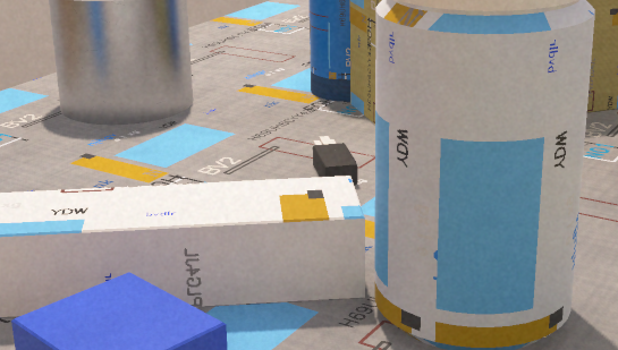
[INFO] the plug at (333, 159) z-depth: 54.9 cm
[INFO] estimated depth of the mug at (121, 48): 63.0 cm
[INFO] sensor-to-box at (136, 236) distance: 41.2 cm
